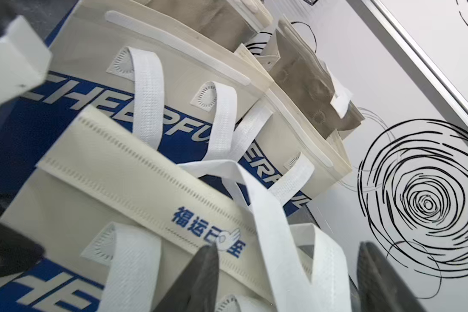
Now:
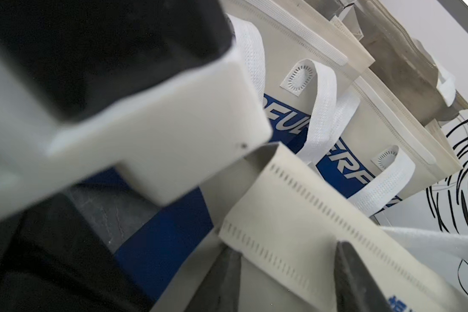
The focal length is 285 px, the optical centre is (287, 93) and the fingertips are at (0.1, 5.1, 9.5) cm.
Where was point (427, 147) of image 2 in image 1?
[325, 152]
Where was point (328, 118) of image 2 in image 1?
[230, 130]
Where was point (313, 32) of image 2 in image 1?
[215, 59]
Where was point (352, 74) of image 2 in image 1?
[256, 92]
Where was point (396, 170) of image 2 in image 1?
[296, 172]
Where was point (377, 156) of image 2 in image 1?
[287, 161]
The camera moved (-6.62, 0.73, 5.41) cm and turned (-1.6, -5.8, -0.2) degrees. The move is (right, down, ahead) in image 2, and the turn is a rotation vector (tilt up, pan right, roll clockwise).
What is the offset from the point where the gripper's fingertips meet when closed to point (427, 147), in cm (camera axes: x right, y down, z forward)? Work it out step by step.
In image 1: (325, 152)
Lens distortion: small
Corrected for the turn = (325, 152) rotated by (1.6, 5.8, 0.2) degrees = (354, 145)
Disparity in x = 354 − 427 = -73 px
Pixels from centre = 354 − 287 = 67 px
Depth = (focal length × move right − pixels from centre × move ahead) / disparity = (285 × (-6.62) − 67 × 5.41) / (-73) = (-1886.7 − 362.47) / (-73) = -2249.17 / (-73) = 30.8 cm
Right of the camera ≈ 15.1 cm
Down from the camera ≈ 5.5 cm
Offset = (right, down, depth) − fingertips = (15.1, 5.5, 30.8) − (0.1, 5.1, 9.5) = (15.0, 0.4, 21.3) cm
Between the fingers? no
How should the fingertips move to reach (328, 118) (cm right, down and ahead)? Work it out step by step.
In image 1: (230, 130)
Lens distortion: small
Corrected for the turn = (230, 130) rotated by (1.6, 5.8, 0.2) degrees = (260, 121)
Disparity in x = 260 − 328 = -68 px
Pixels from centre = 260 − 287 = -27 px
Depth = (focal length × move right − pixels from centre × move ahead) / disparity = (285 × (-6.62) − (-27) × 5.41) / (-68) = (-1886.7 − (-146.07)) / (-68) = -1740.63 / (-68) = 25.6 cm
Right of the camera = (x − centre x) × depth / focal length = (328 − 287) × 25.6 / 285 = 3.7 cm
Down from the camera = (y − centre y) × depth / focal length = (118 − 93) × 25.6 / 285 = 2.2 cm
Offset = (right, down, depth) − fingertips = (3.7, 2.2, 25.6) − (0.1, 5.1, 9.5) = (3.6, -2.9, 16.1) cm
Between the fingers? no
